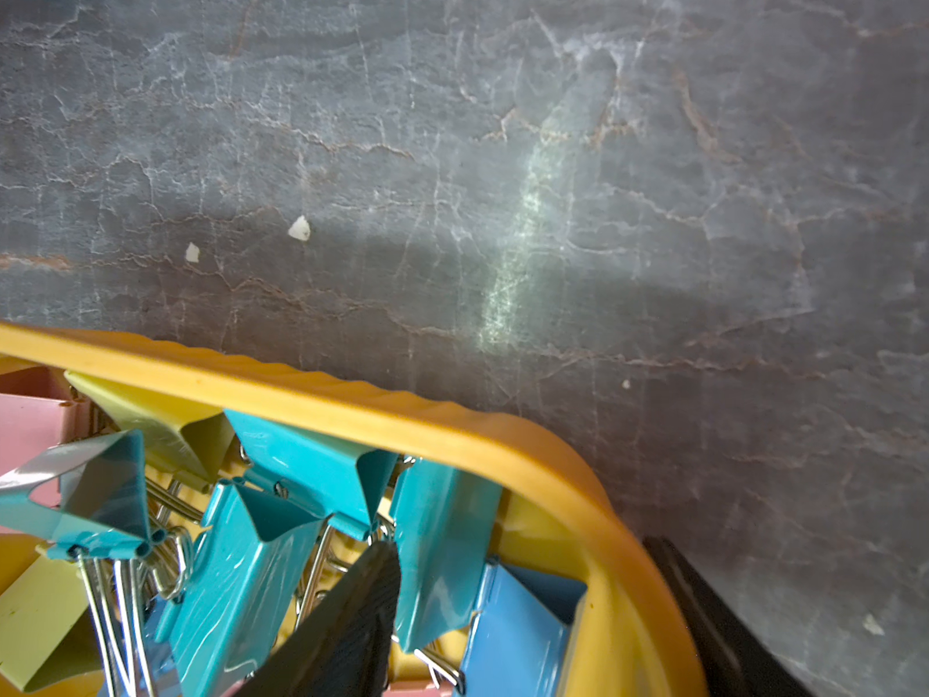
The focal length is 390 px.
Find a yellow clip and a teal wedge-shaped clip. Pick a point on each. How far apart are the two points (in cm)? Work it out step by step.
Yellow clip: at (190, 434), depth ≈ 12.8 cm
Teal wedge-shaped clip: at (220, 625), depth ≈ 11.1 cm
Difference across the image ≈ 5.2 cm
Depth difference = 12.8 − 11.1 = 1.7 cm
Total distance = √(difference across the image² + depth difference²) = √(5.2² + 1.7²) = 5.5 cm
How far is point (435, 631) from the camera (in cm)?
10.5
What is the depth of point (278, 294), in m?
0.151
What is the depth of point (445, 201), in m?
0.138
